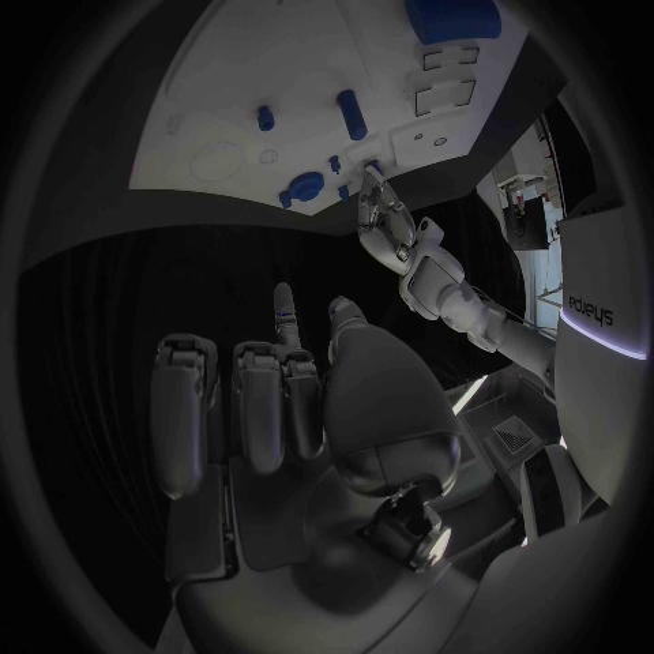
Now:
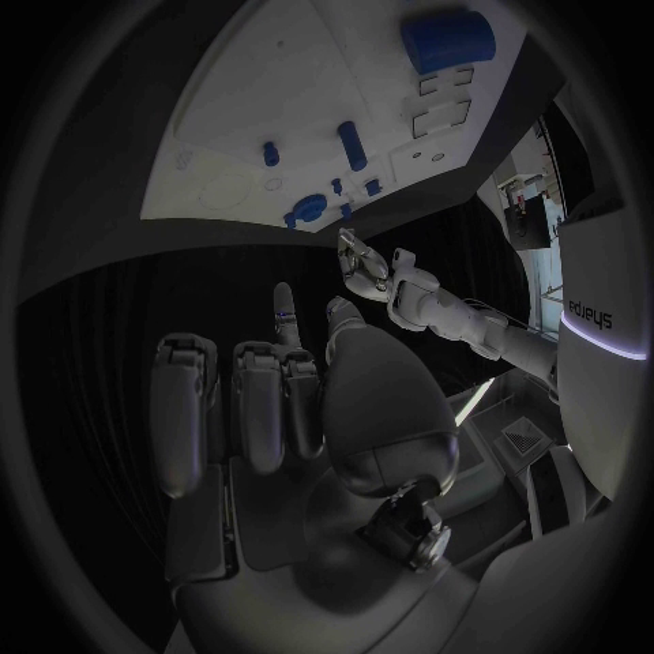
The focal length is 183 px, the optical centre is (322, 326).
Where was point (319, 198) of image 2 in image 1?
[316, 176]
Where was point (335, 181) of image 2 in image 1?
[333, 159]
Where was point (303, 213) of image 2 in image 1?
[299, 191]
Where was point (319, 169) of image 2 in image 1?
[317, 143]
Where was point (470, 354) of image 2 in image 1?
[466, 350]
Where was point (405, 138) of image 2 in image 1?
[407, 117]
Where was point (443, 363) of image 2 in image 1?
[437, 357]
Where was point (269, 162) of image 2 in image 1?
[263, 127]
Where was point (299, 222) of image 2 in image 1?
[294, 202]
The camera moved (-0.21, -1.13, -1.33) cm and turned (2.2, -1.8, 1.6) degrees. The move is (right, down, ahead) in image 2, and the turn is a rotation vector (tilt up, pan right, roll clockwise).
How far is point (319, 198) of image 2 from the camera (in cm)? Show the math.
Match in image 1: (316, 176)
Lens distortion: too large to triangulate
Depth by eye ≈ 27.5 cm
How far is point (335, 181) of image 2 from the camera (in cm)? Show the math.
Match in image 1: (333, 159)
Lens distortion: too large to triangulate
Depth by eye ≈ 24.7 cm
